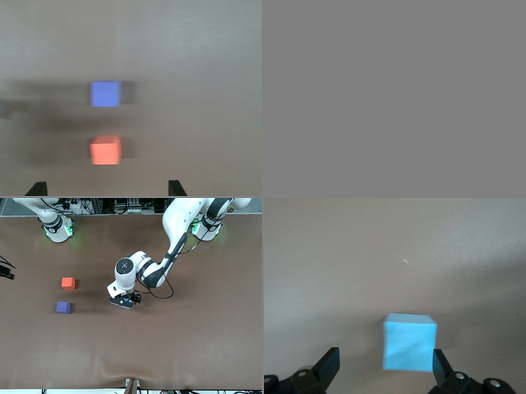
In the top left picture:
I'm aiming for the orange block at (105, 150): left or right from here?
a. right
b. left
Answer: b
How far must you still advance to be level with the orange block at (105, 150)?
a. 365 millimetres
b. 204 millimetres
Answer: a
